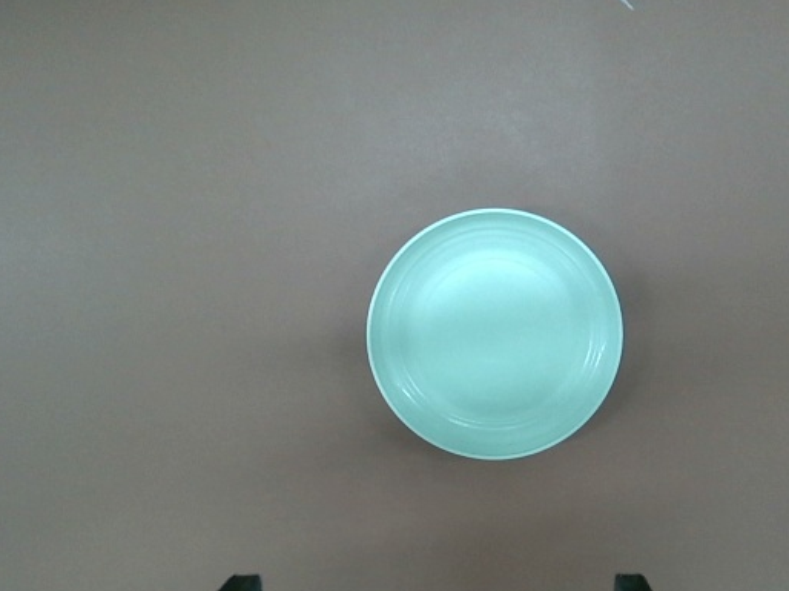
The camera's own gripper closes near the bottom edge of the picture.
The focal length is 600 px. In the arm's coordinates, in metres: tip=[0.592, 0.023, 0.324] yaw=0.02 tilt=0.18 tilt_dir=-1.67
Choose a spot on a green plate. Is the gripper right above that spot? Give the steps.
Green plate: pixel (495, 321)
Going straight down, the gripper lands at: (473, 331)
Offset right in the picture ≈ 0.018 m
Offset up in the picture ≈ 0.008 m
Picture right, in the arm's axes = (cos(yaw), sin(yaw)) = (cos(0.02), sin(0.02)) = (1.000, 0.020)
Picture up, in the arm's axes = (-sin(yaw), cos(yaw)) = (-0.020, 1.000)
Move = offset right × picture right + offset up × picture up = 0.018 × (1.000, 0.020) + 0.008 × (-0.020, 1.000) = (0.018, 0.008) m
New position = tip + move = (0.592, 0.023) + (0.018, 0.008) = (0.610, 0.031) m
Distance to move = √(0.018² + 0.008²) = 0.01970 m
Lined up (within 0.02 m)? 0.01970 < 0.02, so yes
